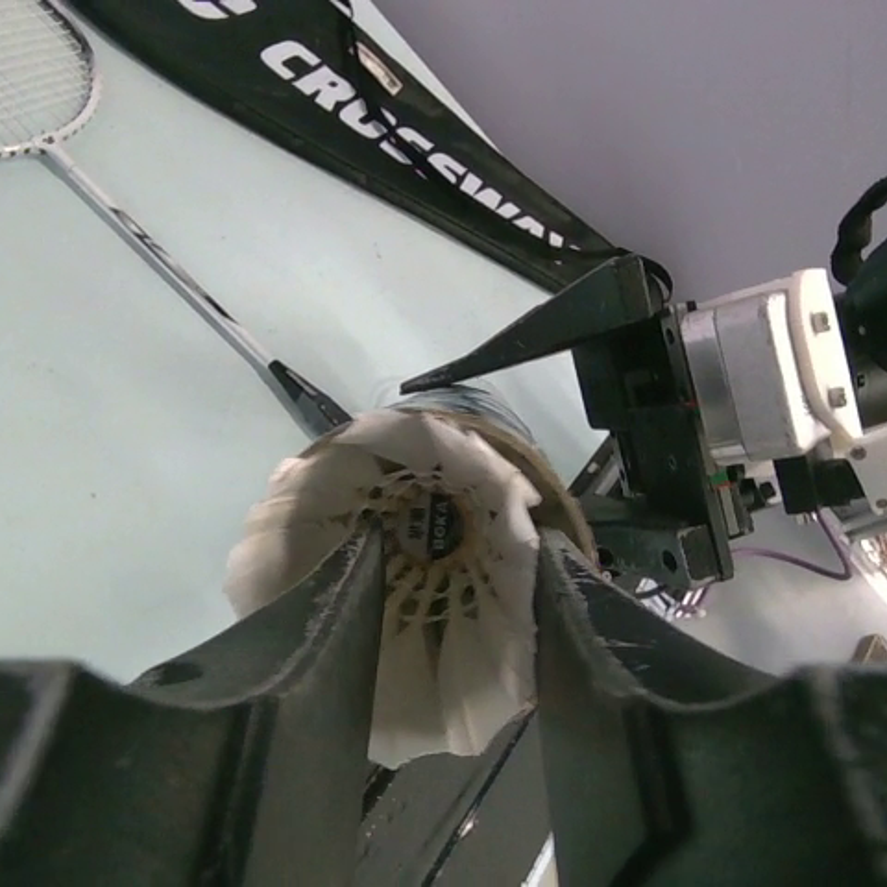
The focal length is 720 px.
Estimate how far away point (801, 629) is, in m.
0.760
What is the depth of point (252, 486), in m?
0.493
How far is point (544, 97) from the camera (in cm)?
82.3
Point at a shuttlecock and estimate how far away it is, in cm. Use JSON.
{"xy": [451, 503], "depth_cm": 15.1}
